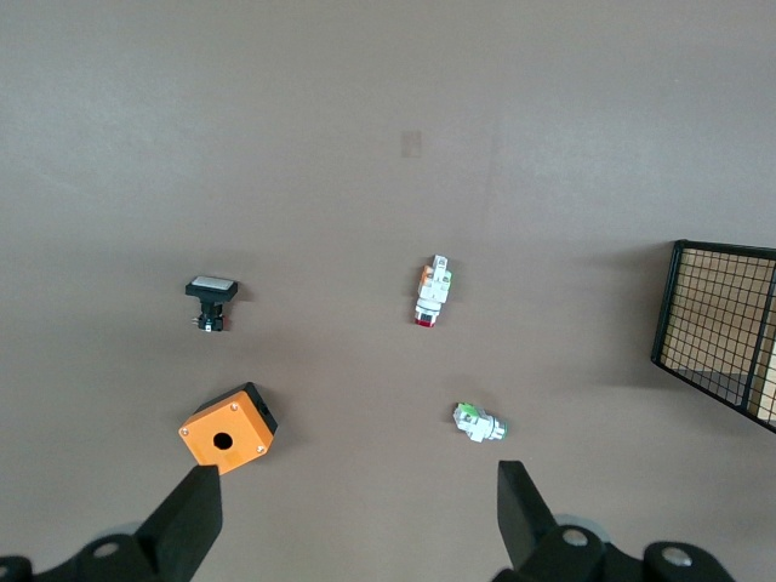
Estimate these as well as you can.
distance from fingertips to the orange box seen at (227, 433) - 41.2 cm
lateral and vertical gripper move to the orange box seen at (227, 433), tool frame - 17.5 cm to the left and 12.3 cm down
